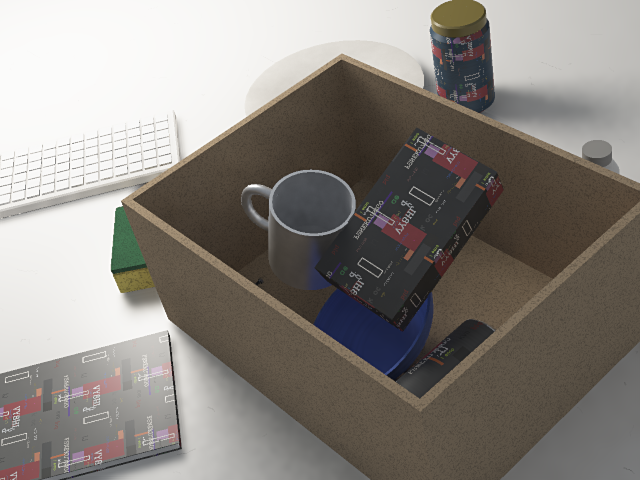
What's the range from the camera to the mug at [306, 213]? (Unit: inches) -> 41.2 inches.
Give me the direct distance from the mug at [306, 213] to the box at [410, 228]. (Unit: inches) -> 5.7 inches.
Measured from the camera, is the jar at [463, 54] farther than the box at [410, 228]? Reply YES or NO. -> YES.
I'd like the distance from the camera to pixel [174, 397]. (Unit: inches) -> 40.2 inches.
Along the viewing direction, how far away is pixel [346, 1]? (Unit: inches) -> 61.0 inches.
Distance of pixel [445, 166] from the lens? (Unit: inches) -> 37.4 inches.
